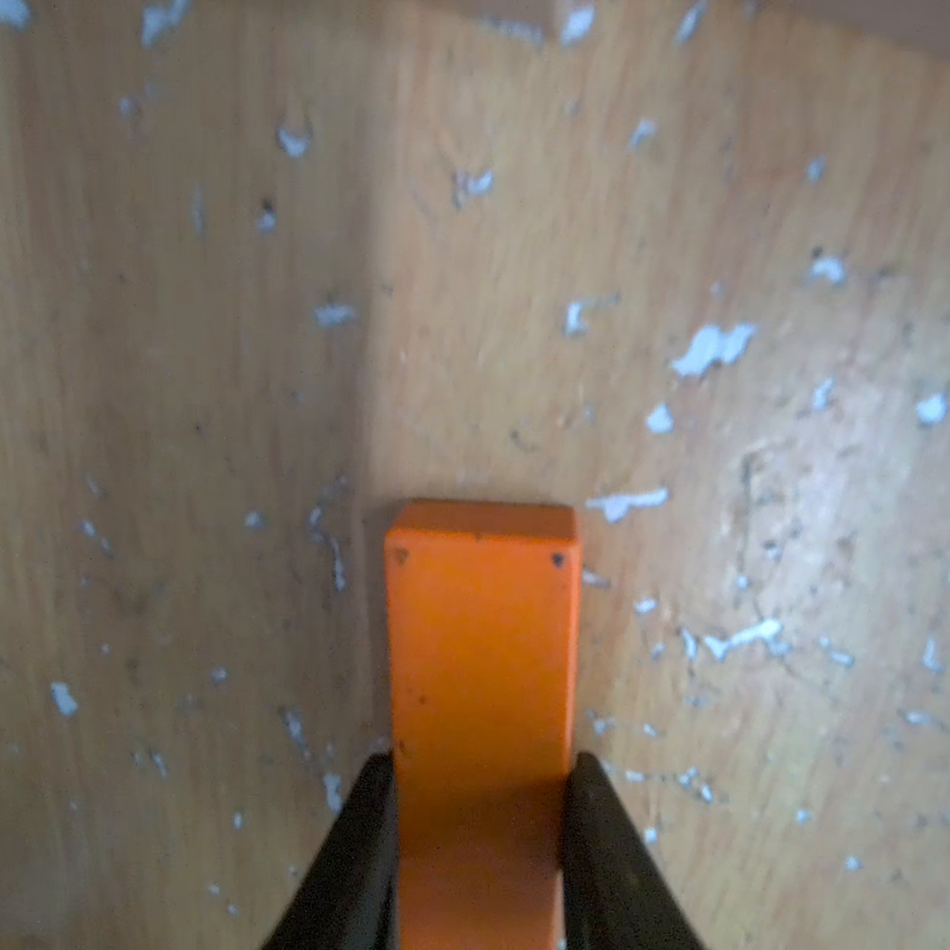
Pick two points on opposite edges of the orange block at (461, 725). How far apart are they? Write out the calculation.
Real size ≈ 2.7 cm
Edges: (393, 725), (571, 725)
Size in the image = 571 - 393 = 178 px
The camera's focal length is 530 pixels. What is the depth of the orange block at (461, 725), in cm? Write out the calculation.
Depth = focal length * real size / size in the image = 530 * 2.7 / 178 = 8.0 cm
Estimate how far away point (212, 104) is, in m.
0.075
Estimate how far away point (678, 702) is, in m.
0.091
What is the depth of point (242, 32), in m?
0.072
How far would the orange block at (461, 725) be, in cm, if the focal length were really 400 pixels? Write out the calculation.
Depth = focal length * real size / size in the image = 400 * 2.7 / 178 = 6.1 cm
